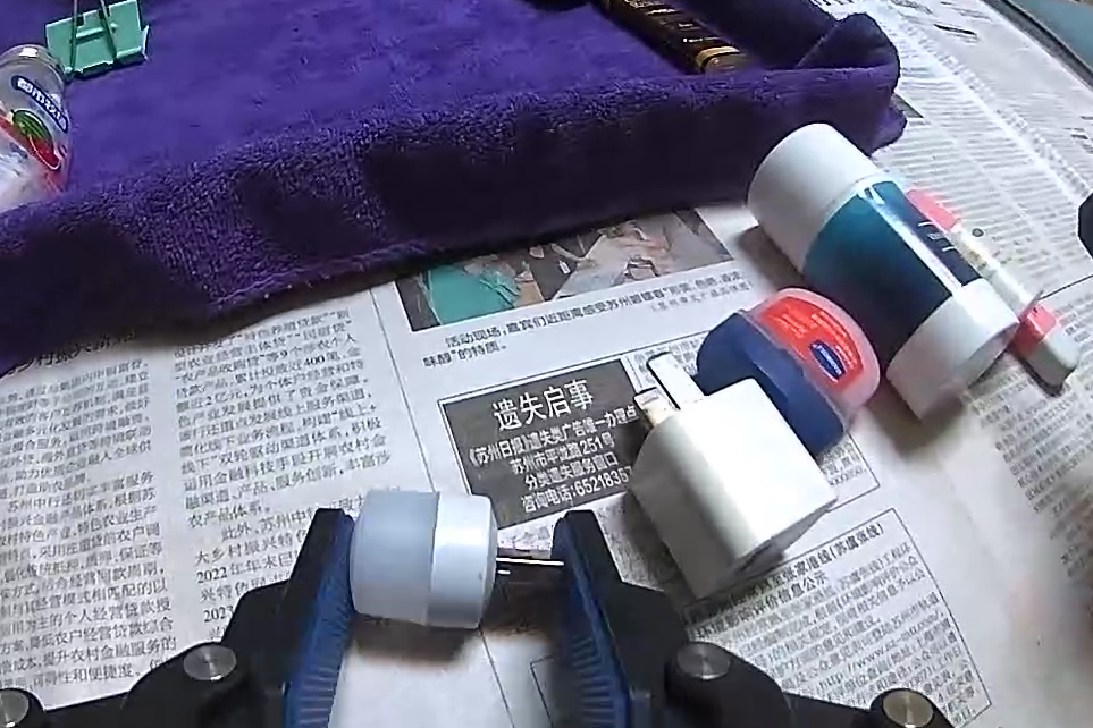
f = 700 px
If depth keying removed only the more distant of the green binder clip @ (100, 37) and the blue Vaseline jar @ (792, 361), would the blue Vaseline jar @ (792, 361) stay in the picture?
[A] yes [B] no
[A]
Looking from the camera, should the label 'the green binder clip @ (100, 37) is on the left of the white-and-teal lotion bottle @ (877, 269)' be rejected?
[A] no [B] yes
[A]
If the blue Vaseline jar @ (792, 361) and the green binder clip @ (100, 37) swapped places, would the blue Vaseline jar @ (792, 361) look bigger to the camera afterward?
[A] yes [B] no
[B]
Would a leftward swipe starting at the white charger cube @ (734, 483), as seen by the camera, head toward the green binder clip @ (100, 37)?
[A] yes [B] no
[A]
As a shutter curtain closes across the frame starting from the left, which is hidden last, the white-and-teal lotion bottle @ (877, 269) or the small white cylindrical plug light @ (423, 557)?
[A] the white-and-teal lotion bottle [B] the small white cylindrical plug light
[A]
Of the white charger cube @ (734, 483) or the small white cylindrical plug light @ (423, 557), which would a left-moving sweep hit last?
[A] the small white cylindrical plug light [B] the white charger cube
[A]
